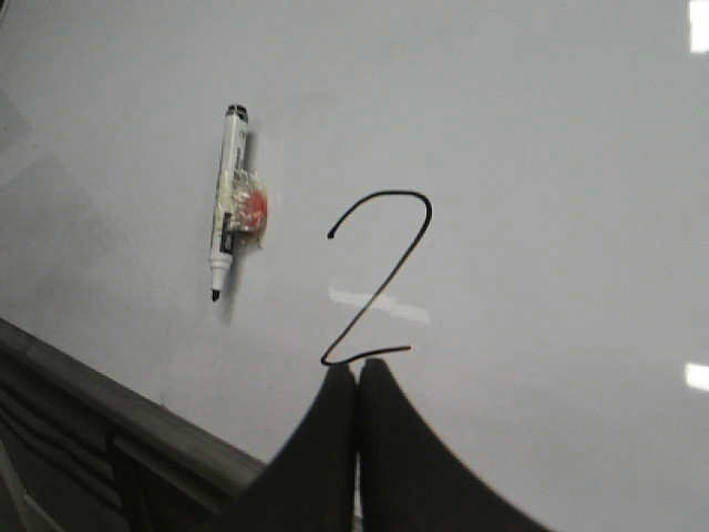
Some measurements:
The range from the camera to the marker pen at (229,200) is 356 millimeters.
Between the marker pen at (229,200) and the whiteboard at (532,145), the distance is 192 millimeters.
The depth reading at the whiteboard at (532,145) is 267 millimeters.
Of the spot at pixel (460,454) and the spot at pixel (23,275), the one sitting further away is the spot at pixel (23,275).
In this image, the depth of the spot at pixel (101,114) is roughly 528 millimeters.
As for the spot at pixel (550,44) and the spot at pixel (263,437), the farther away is the spot at pixel (263,437).
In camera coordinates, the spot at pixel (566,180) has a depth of 253 millimeters.
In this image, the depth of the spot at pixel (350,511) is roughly 67 millimeters.
